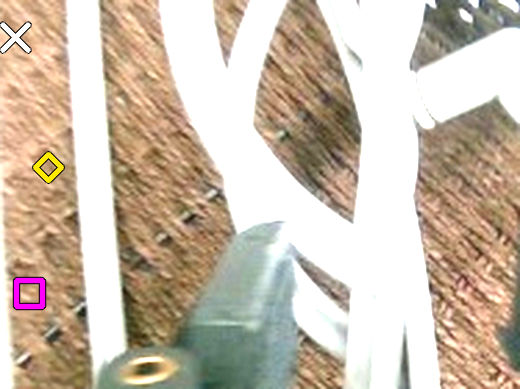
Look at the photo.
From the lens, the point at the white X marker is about 0.230 metres away.
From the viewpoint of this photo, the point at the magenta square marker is 0.202 metres away.
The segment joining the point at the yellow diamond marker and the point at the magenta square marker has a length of 0.042 metres.
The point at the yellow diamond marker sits 0.215 metres from the camera.
